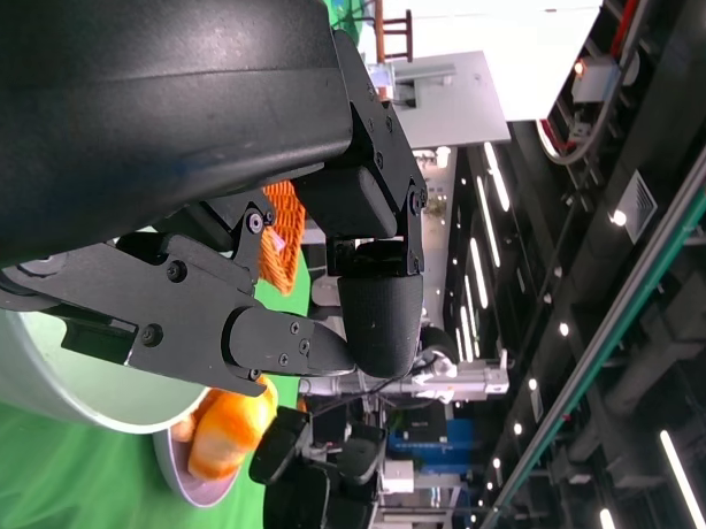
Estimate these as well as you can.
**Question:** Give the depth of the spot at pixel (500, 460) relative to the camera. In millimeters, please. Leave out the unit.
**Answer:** 6652

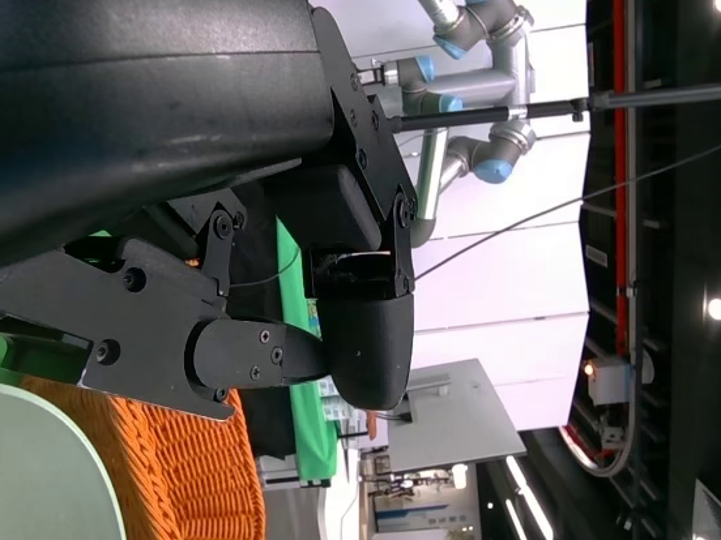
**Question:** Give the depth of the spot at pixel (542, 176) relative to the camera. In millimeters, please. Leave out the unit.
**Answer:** 2069

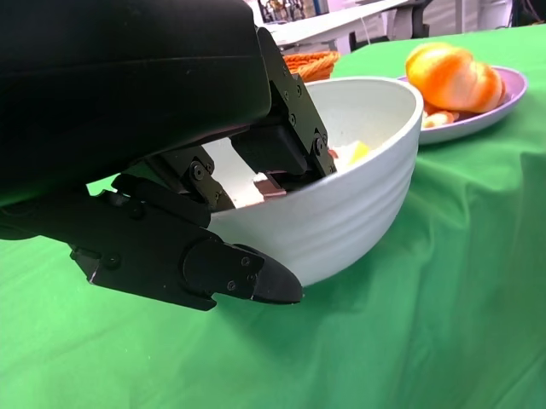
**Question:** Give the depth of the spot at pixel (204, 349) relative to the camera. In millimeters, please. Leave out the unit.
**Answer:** 204

